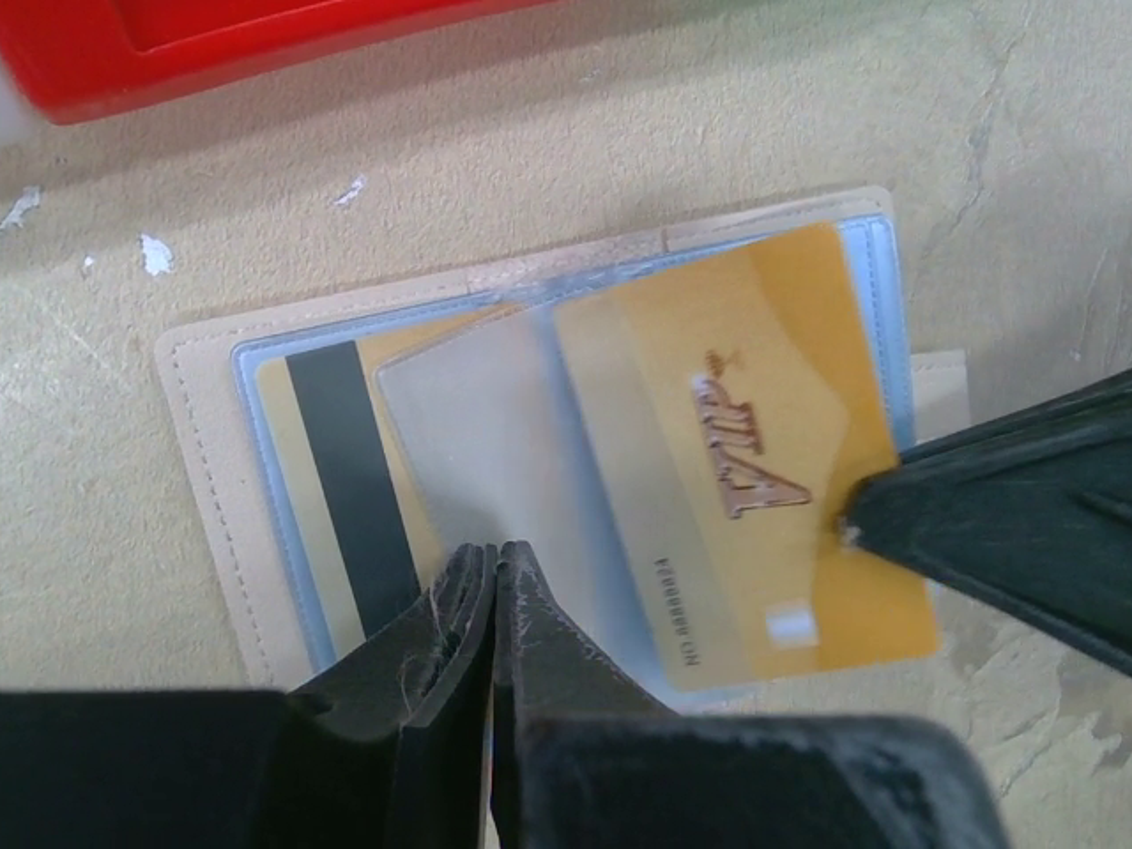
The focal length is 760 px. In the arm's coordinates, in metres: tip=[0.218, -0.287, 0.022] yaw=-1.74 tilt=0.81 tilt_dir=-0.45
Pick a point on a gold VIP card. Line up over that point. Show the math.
Gold VIP card: at (720, 367)
Spot straight below the gripper: (484, 548)
Gap right in the image ≈ 0.038 m
Gap up in the image ≈ 0.037 m
Image right, in the arm's axes = (cos(yaw), sin(yaw)) = (cos(-1.74), sin(-1.74)) = (-0.168, -0.986)
Image up, in the arm's axes = (-sin(yaw), cos(yaw)) = (0.986, -0.168)
Move = gap right × image right + gap up × image up = 0.038 × (-0.168, -0.986) + 0.037 × (0.986, -0.168) = (0.030, -0.044) m
Goal = tip + move = (0.218, -0.287) + (0.030, -0.044) = (0.248, -0.331) m
Distance to move = √(0.030² + (-0.044)²) = 0.053 m
Lined up before moving (within 0.02 m)? 0.053 ≥ 0.02, so no
